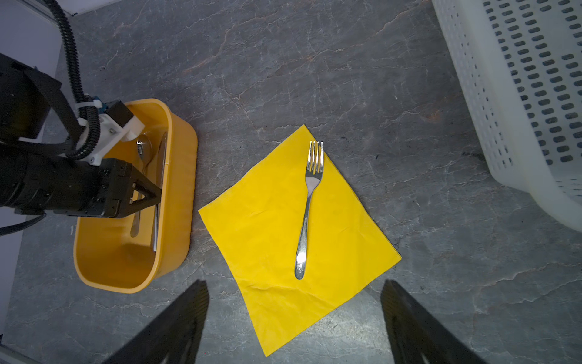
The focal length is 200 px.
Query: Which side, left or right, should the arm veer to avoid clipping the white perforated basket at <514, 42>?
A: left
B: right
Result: A
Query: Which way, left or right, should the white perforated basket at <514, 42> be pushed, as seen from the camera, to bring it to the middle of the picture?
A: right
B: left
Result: B
